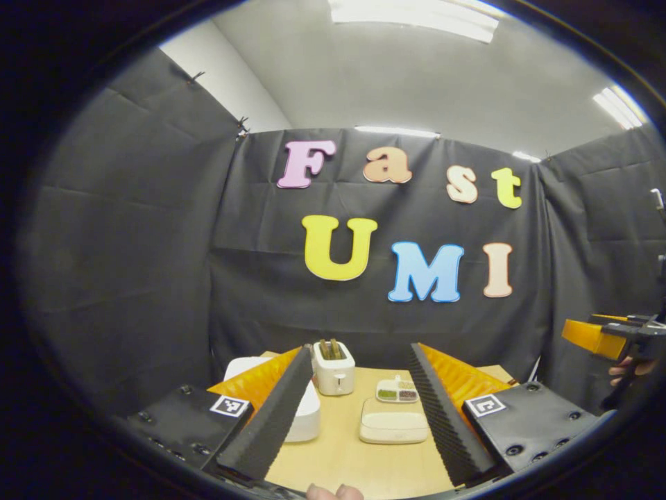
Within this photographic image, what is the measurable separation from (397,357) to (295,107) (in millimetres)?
3359

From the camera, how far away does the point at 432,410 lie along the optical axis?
0.233 ft

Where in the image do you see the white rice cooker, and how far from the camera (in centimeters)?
(302,414), 37.0 centimeters

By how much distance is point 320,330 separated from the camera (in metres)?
1.027

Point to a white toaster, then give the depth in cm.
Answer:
(334, 368), 67.3 cm

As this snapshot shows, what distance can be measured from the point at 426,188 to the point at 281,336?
3.777 feet

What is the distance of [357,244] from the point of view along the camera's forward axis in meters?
1.053

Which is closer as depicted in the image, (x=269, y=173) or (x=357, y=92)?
(x=269, y=173)

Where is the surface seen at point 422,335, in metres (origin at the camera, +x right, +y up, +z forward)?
(0.434, -0.485, 0.955)

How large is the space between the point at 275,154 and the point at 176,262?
87.6 centimetres

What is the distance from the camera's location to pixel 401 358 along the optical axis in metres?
0.957

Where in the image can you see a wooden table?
[346,462]

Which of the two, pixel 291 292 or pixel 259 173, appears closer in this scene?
pixel 291 292

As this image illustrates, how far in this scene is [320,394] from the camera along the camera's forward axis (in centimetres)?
67.8

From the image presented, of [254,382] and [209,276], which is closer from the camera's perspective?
[254,382]

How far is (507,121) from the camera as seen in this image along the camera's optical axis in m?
1.575

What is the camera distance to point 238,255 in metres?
1.116

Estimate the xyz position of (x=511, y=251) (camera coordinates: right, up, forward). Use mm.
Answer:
(954, -4, 909)

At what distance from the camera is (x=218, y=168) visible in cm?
111.1

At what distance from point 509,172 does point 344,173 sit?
1028 mm
